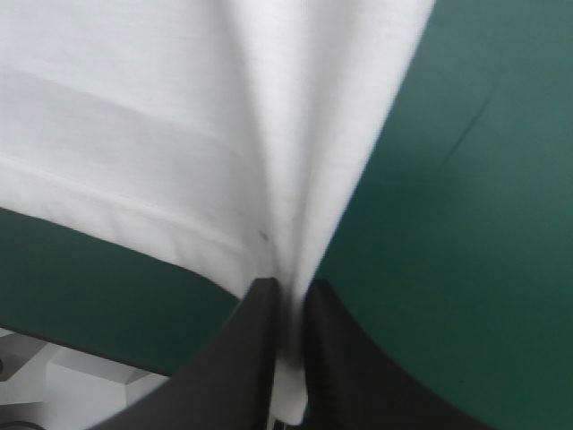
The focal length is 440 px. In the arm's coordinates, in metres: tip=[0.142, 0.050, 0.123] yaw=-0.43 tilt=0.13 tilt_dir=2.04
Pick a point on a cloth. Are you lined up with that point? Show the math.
Cloth: at (179, 116)
Spot straight below the gripper: (290, 310)
Gap right in the image ≈ -0.046 m
Gap up in the image ≈ 0.047 m
Image right, in the arm's axes = (cos(yaw), sin(yaw)) = (cos(-0.43), sin(-0.43)) = (0.909, -0.417)
Image up, in the arm's axes = (-sin(yaw), cos(yaw)) = (0.417, 0.909)
Move = gap right × image right + gap up × image up = -0.046 × (0.909, -0.417) + 0.047 × (0.417, 0.909) = (-0.022, 0.062) m
Goal = tip + move = (0.142, 0.050) + (-0.022, 0.062) = (0.120, 0.112) m
Distance to move = √((-0.022)² + 0.062²) = 0.066 m
Lined up (within 0.02 m)? 0.066 ≥ 0.02, so no
